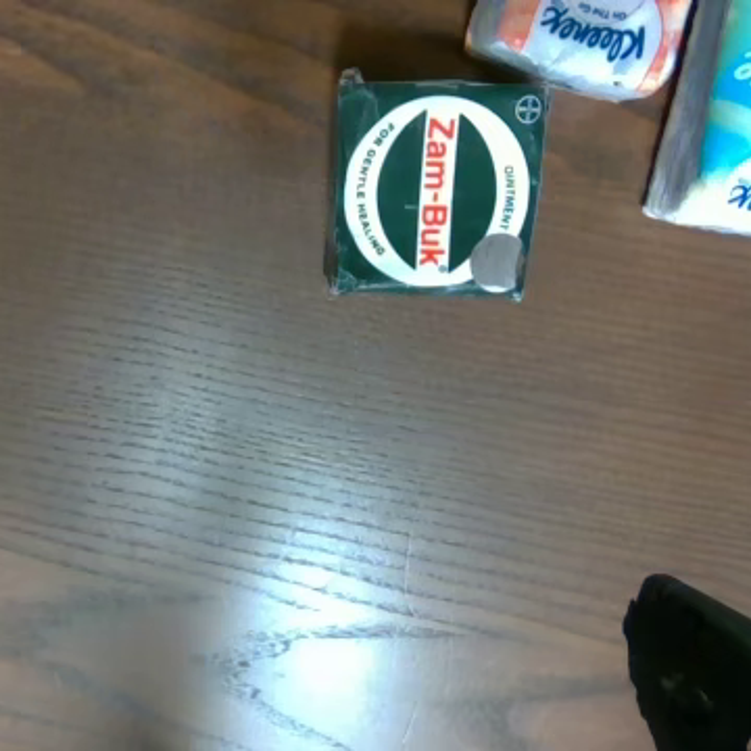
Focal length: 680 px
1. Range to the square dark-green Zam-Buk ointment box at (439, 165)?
20.0 centimeters.
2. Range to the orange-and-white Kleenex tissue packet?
18.6 centimeters.
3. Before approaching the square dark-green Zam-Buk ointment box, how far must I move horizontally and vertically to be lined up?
4.4 centimeters right, 4.0 centimeters up.
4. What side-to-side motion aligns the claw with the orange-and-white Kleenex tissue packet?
8.4 centimeters right.
